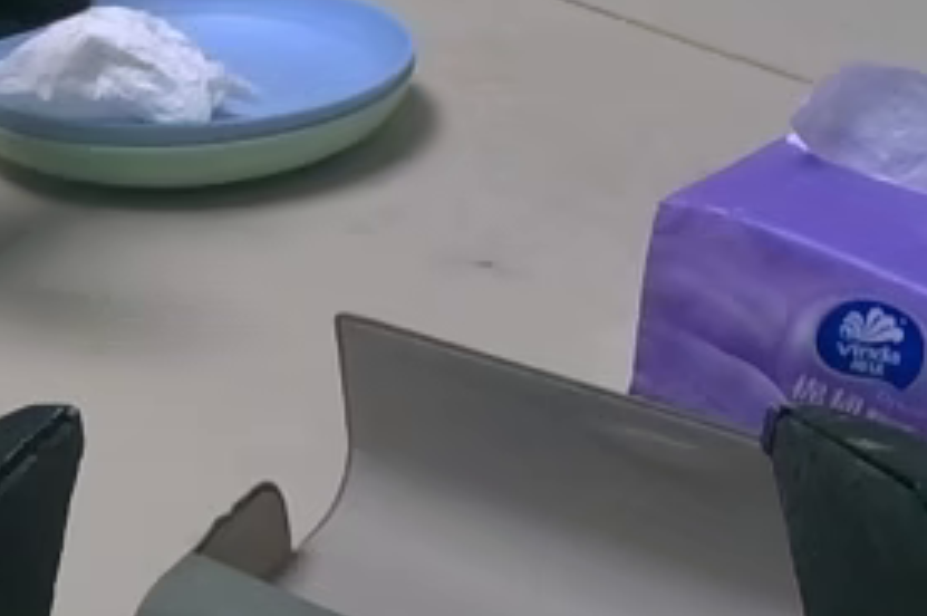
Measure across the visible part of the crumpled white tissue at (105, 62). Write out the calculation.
True size ≈ 8.7 cm
Opposite edges: (2, 57), (226, 70)
Apparent size = √((226 - 2)² + (70 - 57)²) = 224 px
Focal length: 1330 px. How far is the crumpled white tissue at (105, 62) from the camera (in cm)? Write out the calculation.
Distance from the camera = focal length · true size / apparent size = 1330 · 8.7 / 224 = 51.7 cm
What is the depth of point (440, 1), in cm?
71.2
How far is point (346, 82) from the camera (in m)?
0.547
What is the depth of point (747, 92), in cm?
58.4
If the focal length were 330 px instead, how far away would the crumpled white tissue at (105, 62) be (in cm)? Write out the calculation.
Distance from the camera = focal length · true size / apparent size = 330 · 8.7 / 224 = 12.8 cm
